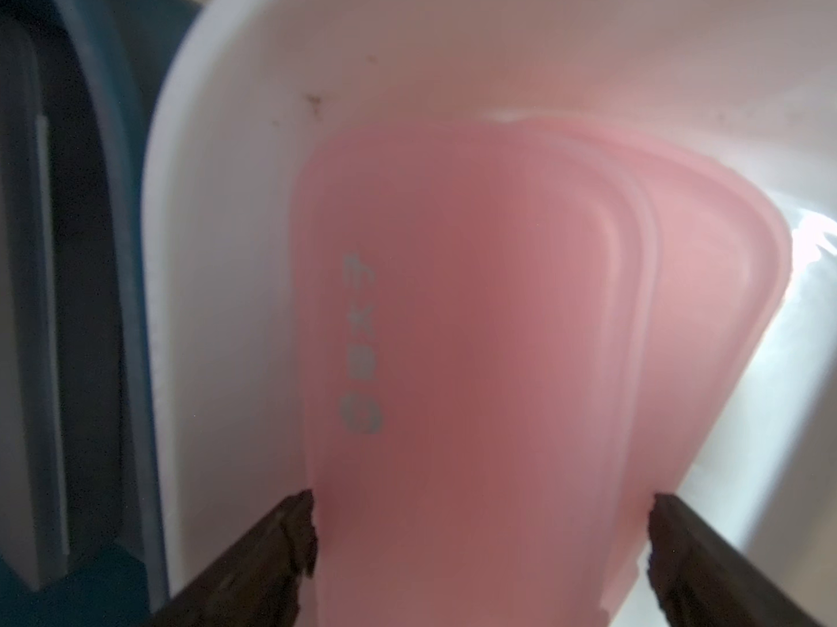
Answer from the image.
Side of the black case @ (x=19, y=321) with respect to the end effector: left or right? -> Left
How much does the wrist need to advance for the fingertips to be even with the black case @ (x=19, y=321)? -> 30 mm
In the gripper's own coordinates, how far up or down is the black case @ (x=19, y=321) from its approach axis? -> 35 mm up
